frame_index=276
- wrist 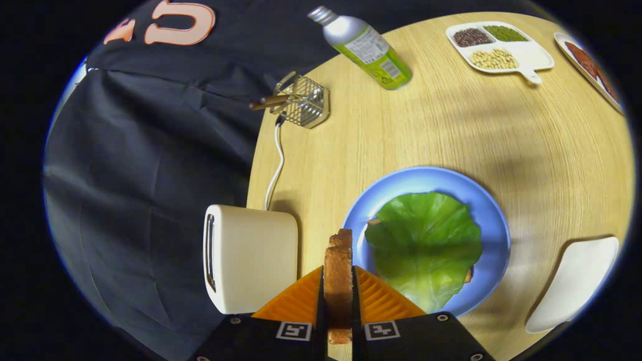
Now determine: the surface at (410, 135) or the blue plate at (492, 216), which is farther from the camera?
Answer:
The surface at (410, 135)
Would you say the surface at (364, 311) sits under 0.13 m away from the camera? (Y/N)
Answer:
Y
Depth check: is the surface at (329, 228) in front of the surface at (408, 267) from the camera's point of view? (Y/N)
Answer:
N
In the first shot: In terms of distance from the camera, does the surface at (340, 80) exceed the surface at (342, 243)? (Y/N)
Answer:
Y
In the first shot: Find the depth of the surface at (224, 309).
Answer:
0.229 m
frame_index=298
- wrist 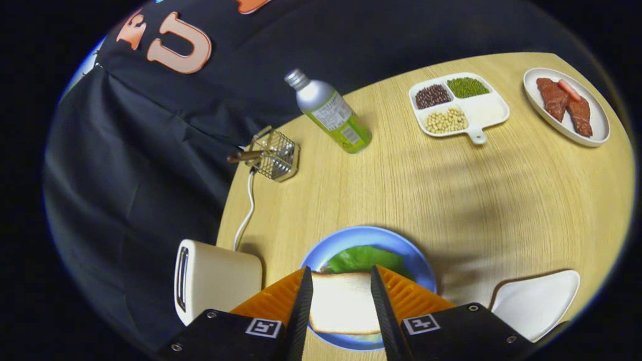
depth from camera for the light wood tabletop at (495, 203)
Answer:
0.178 m
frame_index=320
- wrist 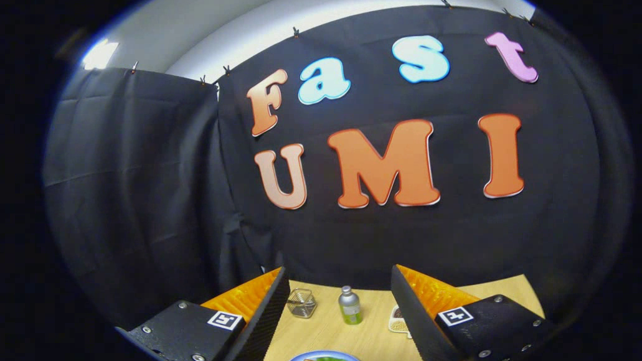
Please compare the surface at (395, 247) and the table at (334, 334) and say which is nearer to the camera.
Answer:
The table at (334, 334)
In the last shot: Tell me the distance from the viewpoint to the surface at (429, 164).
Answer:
0.532 m
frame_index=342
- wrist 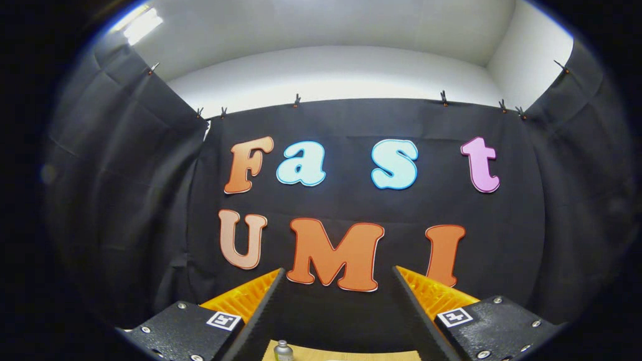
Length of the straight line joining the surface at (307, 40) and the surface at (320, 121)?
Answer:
2.396 m
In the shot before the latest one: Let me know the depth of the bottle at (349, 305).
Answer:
0.457 m
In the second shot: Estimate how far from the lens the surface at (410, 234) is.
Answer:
0.238 m
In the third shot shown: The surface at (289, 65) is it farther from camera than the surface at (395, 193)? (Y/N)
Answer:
Y
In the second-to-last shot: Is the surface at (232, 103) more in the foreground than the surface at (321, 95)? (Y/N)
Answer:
N
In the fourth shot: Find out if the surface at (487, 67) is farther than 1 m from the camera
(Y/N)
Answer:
Y
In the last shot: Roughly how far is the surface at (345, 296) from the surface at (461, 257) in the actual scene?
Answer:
0.432 m
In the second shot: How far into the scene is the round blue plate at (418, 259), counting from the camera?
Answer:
0.194 m
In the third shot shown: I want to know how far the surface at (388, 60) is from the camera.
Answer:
0.537 m
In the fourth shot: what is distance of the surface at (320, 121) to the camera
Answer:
0.914 m
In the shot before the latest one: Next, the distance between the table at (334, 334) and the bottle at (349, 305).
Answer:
0.148 m
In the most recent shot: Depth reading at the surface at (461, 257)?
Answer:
0.516 m
